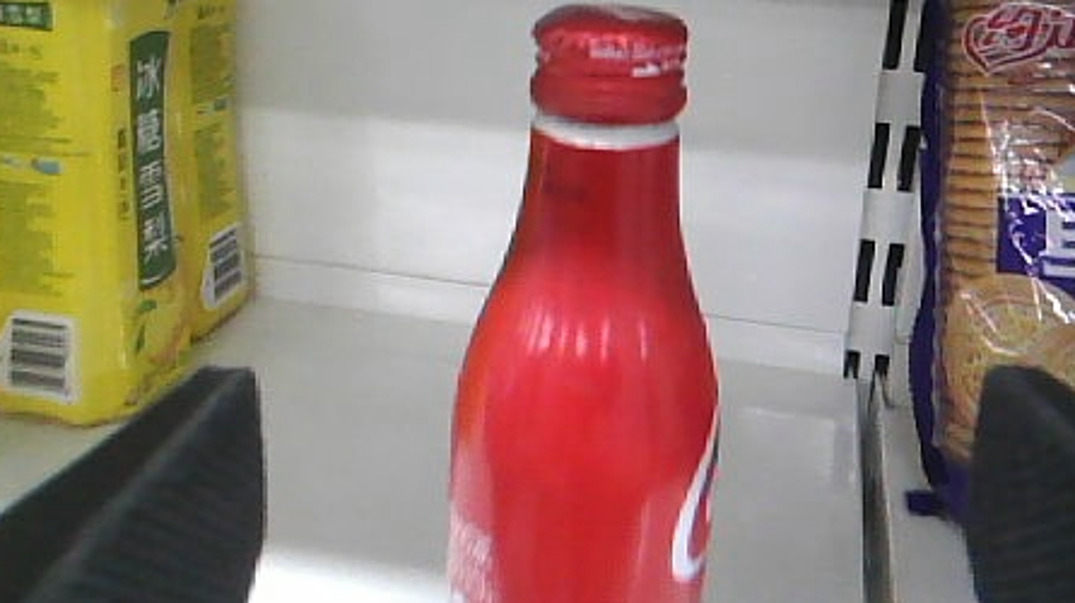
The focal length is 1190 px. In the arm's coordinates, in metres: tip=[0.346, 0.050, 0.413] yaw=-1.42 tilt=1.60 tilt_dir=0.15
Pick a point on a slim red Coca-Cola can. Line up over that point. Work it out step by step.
Slim red Coca-Cola can: pixel (586, 435)
Where the gripper would land: below the image
Error right in the image ≈ -0.001 m
Error up in the image ≈ 0.085 m
Image right, in the arm's axes = (cos(yaw), sin(yaw)) = (cos(-1.42), sin(-1.42)) = (0.150, -0.989)
Image up, in the arm's axes = (-sin(yaw), cos(yaw)) = (0.989, 0.150)
Move = error right · image right + error up · image up = -0.001 · (0.150, -0.989) + 0.085 · (0.989, 0.150) = (0.084, 0.014) m
Goal = tip + move = (0.346, 0.050) + (0.084, 0.014) = (0.430, 0.064) m
Length of the move = √(0.084² + 0.014²) = 0.085 m
Lined up already (within 0.02 m)? 0.085 ≥ 0.02, so no
